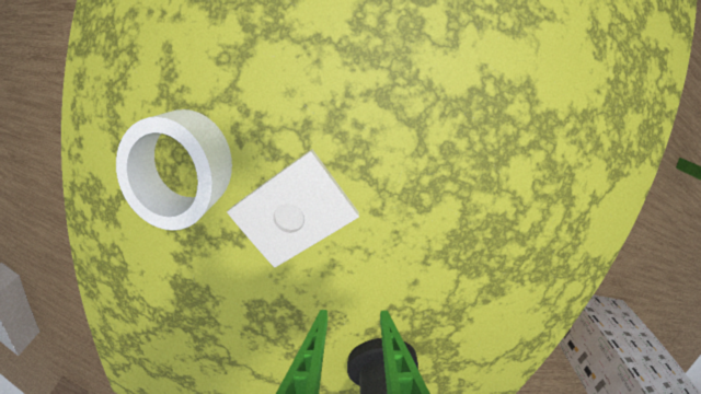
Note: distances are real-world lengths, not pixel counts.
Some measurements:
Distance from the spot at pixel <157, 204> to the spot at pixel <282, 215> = 12 centimetres
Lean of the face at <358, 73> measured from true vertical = 90 deg
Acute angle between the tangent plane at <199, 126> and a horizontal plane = 90 deg
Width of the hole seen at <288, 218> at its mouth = 3 centimetres
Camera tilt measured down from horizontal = 69 deg
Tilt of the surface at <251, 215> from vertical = 90 deg
